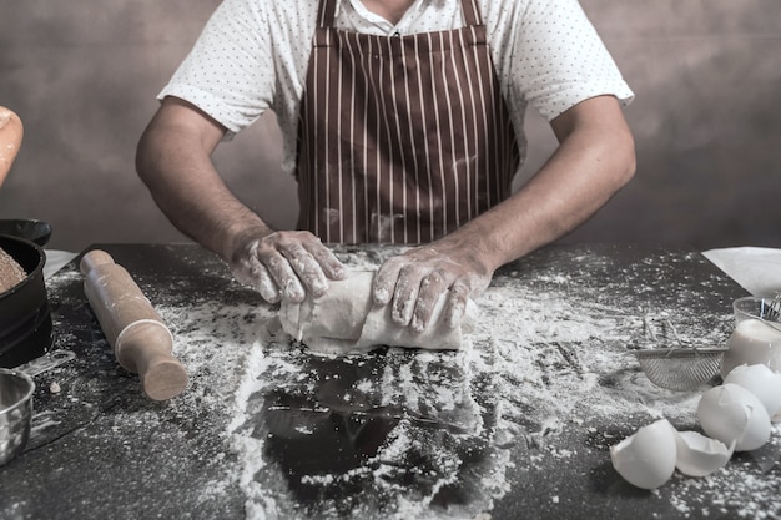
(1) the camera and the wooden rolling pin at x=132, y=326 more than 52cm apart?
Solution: yes
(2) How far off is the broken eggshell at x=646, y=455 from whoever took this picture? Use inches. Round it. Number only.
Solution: 38
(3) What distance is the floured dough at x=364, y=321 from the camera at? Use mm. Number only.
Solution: 1186
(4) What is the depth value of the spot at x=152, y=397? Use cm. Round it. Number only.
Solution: 107
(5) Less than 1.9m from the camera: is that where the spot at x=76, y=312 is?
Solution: yes
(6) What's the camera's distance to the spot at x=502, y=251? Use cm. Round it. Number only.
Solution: 134
